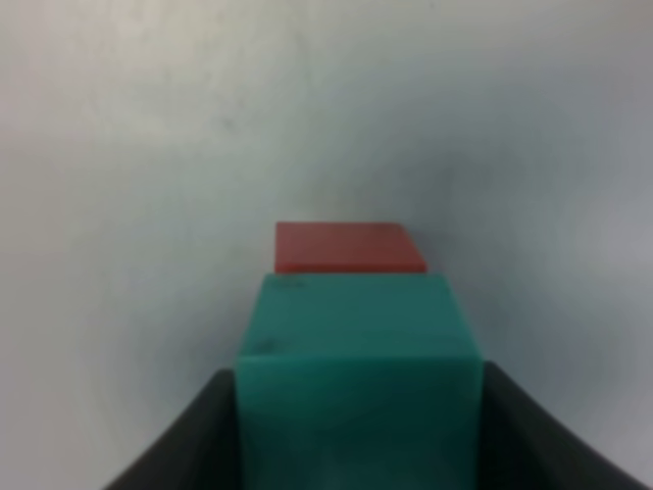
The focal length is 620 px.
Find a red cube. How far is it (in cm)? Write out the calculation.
Location: (349, 248)
Opposite edges: (274, 247), (415, 247)
Size in pixels = 415 - 274 = 141 px
Real size ≈ 4.0 cm
Depth = focal length * real size / size in pixels = 620 * 4.0 / 141 = 17.6 cm
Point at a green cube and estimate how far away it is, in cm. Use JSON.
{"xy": [357, 357], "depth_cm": 11.4}
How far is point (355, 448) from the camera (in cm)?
11.8
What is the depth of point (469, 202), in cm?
19.8
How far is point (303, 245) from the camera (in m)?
0.17
